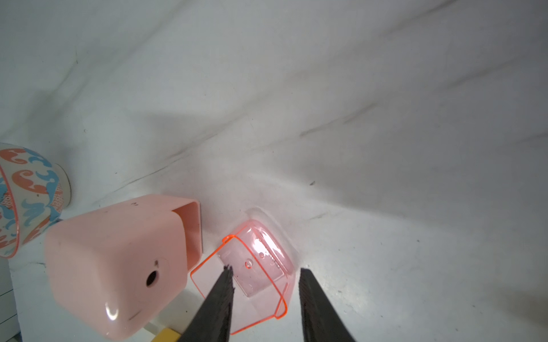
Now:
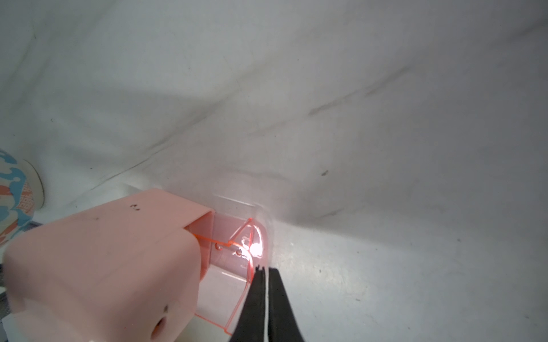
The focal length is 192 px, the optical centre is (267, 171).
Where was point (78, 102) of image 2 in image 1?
[109, 117]
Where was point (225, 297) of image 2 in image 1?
hidden
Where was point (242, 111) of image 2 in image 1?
[247, 131]
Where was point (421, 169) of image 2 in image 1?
[387, 182]
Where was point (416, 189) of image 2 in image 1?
[384, 198]
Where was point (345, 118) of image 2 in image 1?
[328, 140]
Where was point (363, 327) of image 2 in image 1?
[344, 315]
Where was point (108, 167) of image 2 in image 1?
[131, 173]
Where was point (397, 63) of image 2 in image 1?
[367, 99]
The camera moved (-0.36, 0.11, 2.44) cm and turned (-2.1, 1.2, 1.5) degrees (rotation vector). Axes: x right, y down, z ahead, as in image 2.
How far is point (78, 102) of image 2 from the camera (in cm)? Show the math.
In image 1: (109, 117)
Lens distortion: small
Without the rotation = (109, 117) rotated by (2.1, -1.2, -1.5) degrees = (99, 113)
Shift in x = 99 - 78 = 21 px
Pixels from centre = 99 - 267 = -168 px
Depth = (focal length * move right - pixels from centre * move ahead) / shift = (192 * (-0.36) - (-168) * 2.44) / 21 = (-69.12 - (-409.92)) / 21 = 340.8 / 21 = 16.2 cm
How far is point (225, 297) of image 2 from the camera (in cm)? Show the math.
In image 1: hidden, so can't triangulate
Estimated depth: about 14.7 cm
